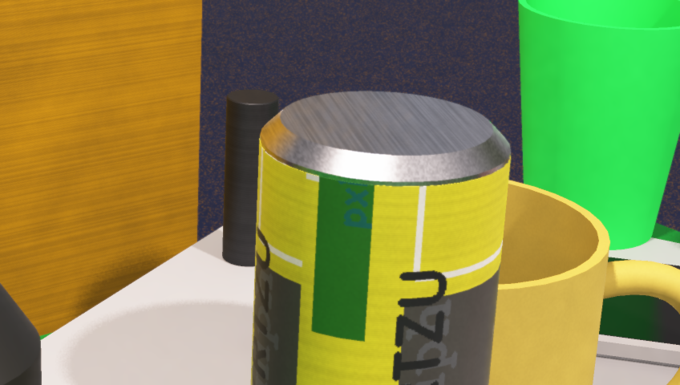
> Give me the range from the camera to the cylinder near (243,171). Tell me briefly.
It's roughly 0.567 m from the lens.
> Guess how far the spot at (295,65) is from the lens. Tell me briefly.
4.088 m.
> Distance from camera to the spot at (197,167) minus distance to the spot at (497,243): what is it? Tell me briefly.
Around 0.629 m deeper.
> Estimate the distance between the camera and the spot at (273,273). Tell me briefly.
That's 0.312 m.
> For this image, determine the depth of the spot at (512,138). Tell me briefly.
That's 3.572 m.
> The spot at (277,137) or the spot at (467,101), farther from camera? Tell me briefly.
My answer is the spot at (467,101).
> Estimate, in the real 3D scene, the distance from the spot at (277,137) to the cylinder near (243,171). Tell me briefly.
They're about 0.261 m apart.
